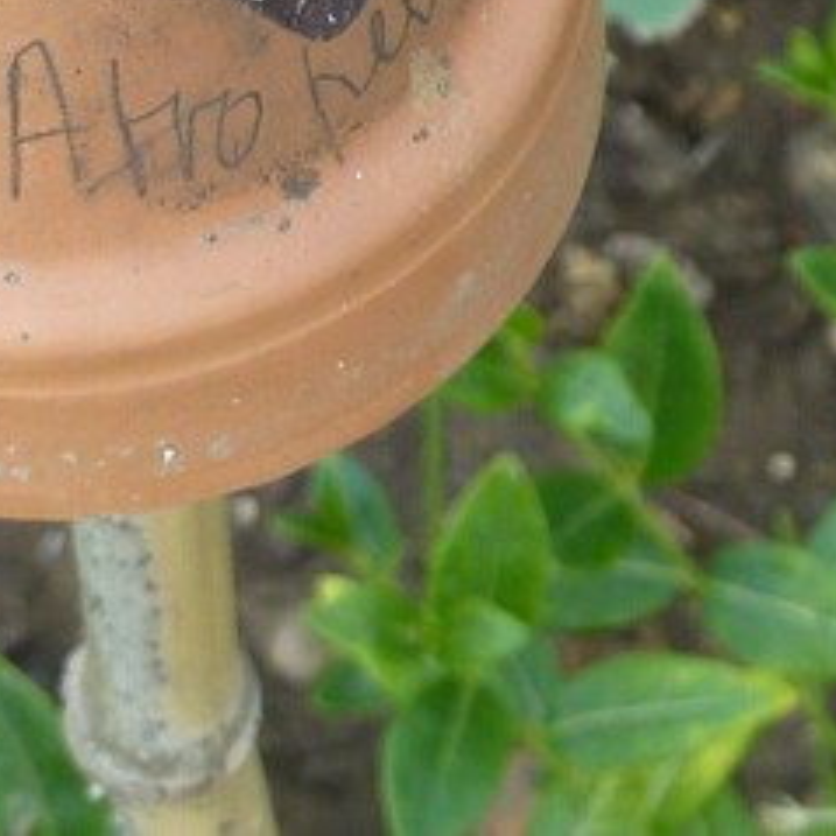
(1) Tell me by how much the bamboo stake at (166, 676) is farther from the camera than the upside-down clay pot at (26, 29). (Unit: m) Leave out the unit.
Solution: 0.067
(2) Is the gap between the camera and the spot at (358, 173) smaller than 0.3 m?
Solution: Yep
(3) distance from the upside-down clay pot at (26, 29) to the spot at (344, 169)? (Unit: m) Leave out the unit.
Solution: 0.020
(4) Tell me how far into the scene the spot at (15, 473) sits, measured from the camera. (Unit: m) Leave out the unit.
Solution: 0.211
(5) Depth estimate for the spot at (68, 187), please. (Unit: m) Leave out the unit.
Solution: 0.205
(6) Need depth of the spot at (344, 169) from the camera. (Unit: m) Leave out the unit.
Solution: 0.210
